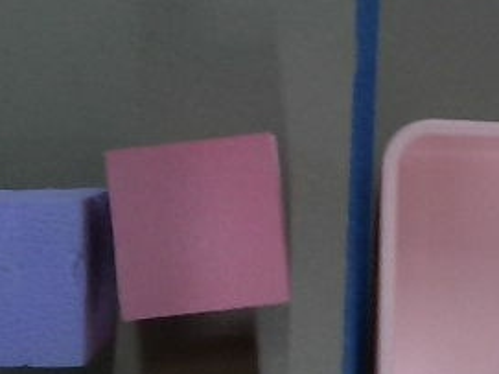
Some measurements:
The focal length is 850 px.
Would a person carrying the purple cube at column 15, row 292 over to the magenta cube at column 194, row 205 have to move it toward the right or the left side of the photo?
right
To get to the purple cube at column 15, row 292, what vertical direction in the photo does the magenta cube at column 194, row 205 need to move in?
down
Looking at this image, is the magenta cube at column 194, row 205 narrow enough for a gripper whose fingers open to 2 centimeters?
nope
